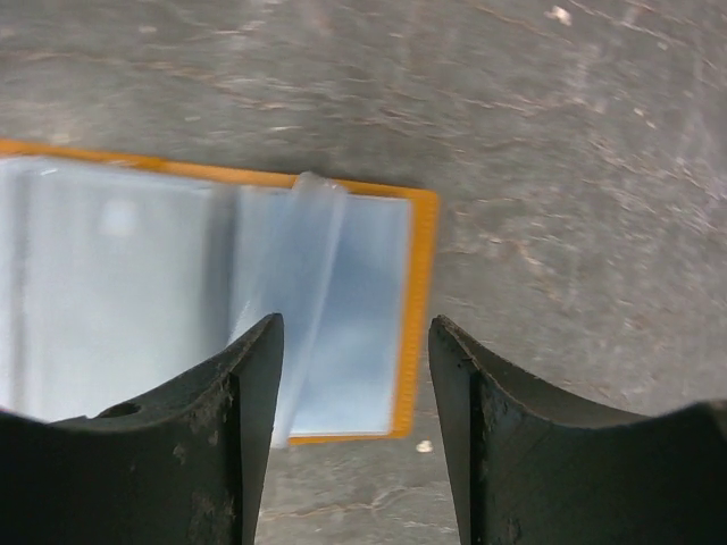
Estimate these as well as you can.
The camera sees the point at x=704, y=147 at a depth of 237 mm.
Depth-wise, of the point at x=673, y=200 and the point at x=135, y=420, the nearer is the point at x=135, y=420.
The point at x=243, y=74 is at a depth of 154 mm.
The segment joining the point at x=490, y=417 and the point at x=704, y=147 has a length of 243 mm.
